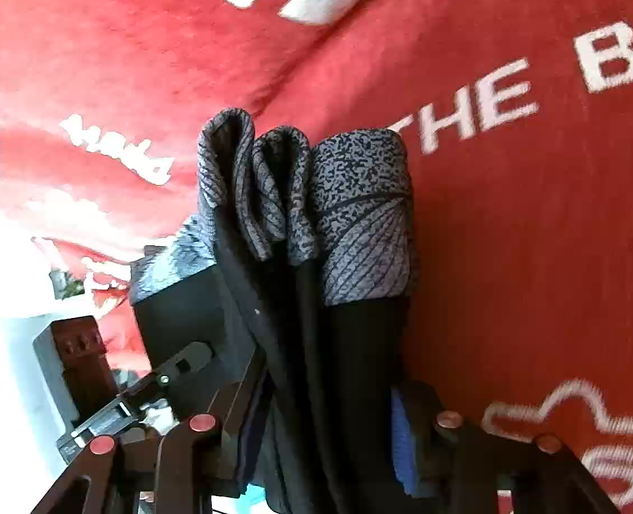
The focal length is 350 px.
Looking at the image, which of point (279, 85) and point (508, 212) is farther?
point (279, 85)

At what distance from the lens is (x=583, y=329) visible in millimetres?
93

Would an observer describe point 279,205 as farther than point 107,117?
No

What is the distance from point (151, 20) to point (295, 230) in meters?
0.164

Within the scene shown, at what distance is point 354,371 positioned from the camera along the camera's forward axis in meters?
0.094

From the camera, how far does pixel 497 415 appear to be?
0.400ft

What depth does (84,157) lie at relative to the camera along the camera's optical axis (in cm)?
37.3

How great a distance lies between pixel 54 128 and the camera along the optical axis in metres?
0.271

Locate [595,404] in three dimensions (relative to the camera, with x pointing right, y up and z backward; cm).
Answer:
(10.1, -5.3, -8.5)

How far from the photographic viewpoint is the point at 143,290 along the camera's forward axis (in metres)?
0.230

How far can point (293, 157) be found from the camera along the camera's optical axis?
0.367ft

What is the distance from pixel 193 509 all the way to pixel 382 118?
19.2cm

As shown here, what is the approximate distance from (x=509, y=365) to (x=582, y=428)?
0.141 ft

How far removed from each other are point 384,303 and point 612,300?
8.2 cm

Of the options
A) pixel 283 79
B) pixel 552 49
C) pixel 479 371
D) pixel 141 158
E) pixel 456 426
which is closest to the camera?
pixel 456 426

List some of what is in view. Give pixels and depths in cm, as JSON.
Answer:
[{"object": "pants", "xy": [331, 336], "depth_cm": 9.7}]

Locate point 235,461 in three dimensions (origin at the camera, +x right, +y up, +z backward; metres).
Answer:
(-0.019, -0.046, -0.066)

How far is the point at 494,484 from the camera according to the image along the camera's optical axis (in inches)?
2.02
